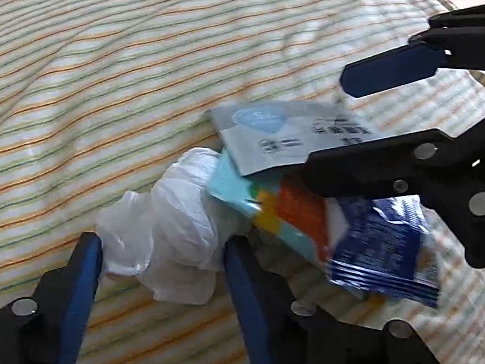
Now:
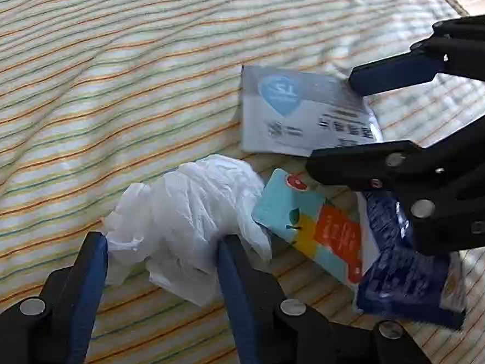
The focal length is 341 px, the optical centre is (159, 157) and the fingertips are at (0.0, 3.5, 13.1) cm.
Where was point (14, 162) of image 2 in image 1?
out of view
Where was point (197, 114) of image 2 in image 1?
[155, 100]
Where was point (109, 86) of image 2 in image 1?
[73, 76]
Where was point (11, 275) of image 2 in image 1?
out of view
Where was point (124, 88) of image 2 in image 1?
[87, 78]
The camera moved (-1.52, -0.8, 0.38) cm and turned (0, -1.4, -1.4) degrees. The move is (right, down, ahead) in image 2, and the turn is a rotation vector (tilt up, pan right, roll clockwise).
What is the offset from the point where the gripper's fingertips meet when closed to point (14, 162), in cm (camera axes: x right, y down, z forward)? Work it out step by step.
Same point in image 1: out of view, so can't triangulate
Depth ≈ 15.6 cm
Right of the camera ≈ -7.1 cm
Down from the camera ≈ 0.2 cm
From the fingertips = (right, down, depth) − fingertips = (-7.1, 0.2, 15.6) − (0.0, 3.5, 13.1) = (-7.1, -3.3, 2.5) cm
Between the fingers? no
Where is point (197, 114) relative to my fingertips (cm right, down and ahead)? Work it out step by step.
Same point in image 1: (155, 100)
Lens distortion: small
Without the rotation = (155, 100) rotated by (0, 1.4, 1.4) degrees = (165, 100)
Disparity in x = 165 − 197 = -32 px
Pixels from centre = 165 − 159 = 6 px
Depth = (focal length × move right − pixels from centre × move ahead) / disparity = (341 × (-1.52) − 6 × 0.38) / (-32) = (-518.32 − 2.28) / (-32) = -520.6 / (-32) = 16.3 cm
Right of the camera = (x − centre x) × depth / focal length = (197 − 159) × 16.3 / 341 = 1.8 cm
Down from the camera = (y − centre y) × depth / focal length = (114 − 157) × 16.3 / 341 = -2.1 cm
From the fingertips = (right, down, depth) − fingertips = (1.8, -2.1, 16.3) − (0.0, 3.5, 13.1) = (1.8, -5.6, 3.2) cm
Between the fingers? no
